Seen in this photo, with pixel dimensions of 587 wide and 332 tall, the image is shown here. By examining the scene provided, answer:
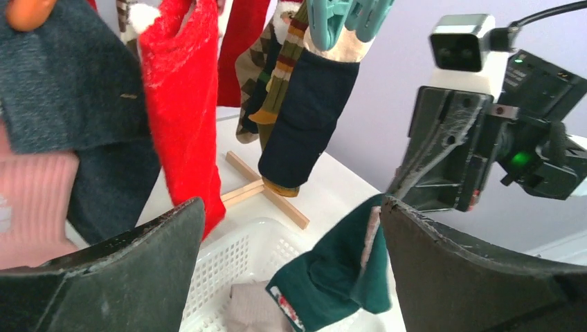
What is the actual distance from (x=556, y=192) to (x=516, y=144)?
0.064 meters

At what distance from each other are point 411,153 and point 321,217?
472 mm

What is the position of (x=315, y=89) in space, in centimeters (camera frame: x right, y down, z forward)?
(2.3, -8.4, 32.1)

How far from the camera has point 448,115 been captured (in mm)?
246

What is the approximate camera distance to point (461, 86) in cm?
25.8

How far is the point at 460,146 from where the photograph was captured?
0.249 m

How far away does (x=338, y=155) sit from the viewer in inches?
38.40

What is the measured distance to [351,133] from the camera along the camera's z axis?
92.5 cm

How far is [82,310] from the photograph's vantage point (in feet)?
0.208

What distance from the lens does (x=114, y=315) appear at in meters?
0.074

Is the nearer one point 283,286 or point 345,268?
point 345,268

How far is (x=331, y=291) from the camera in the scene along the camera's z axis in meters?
0.241

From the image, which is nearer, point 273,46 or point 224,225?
point 273,46

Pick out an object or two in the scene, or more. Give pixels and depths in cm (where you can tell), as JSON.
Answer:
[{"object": "red sock", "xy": [183, 104]}, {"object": "dark teal sock", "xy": [339, 277], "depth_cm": 23.4}]

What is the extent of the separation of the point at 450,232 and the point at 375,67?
0.800 m

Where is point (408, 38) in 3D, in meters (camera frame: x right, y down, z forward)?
(0.286, -0.327, 0.748)

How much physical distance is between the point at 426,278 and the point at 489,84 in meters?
0.218

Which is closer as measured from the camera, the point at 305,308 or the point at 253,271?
the point at 305,308
